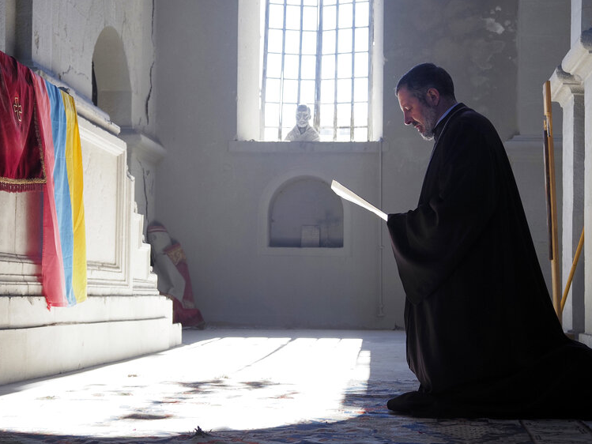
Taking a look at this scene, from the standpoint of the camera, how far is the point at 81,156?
5902 millimetres

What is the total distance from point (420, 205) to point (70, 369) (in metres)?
2.97

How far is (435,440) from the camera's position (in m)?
2.68

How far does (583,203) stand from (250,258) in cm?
553

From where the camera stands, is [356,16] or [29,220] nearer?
[29,220]

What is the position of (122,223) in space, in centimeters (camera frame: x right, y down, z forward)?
(-149, 1, 708)

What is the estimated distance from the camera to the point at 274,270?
11.6 metres

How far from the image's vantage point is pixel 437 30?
11685mm

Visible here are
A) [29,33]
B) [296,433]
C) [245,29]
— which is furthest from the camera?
[245,29]

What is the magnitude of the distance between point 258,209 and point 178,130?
164cm

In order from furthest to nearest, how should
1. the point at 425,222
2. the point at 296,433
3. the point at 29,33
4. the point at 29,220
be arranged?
the point at 29,33 → the point at 29,220 → the point at 425,222 → the point at 296,433

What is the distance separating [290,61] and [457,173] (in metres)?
10.5

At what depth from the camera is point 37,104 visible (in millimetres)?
5306

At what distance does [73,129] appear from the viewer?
5878 millimetres

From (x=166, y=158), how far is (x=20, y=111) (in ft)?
22.4

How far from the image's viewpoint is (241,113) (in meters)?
12.1

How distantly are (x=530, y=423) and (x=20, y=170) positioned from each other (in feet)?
11.3

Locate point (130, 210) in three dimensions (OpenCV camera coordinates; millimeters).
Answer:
(-1468, -101, 7353)

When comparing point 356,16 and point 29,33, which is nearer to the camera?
point 29,33

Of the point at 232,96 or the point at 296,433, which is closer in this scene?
the point at 296,433

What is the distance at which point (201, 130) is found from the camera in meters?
11.9

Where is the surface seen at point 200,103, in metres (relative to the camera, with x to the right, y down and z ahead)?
(-1.38, -1.71, 11.94)

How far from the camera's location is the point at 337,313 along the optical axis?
37.8ft
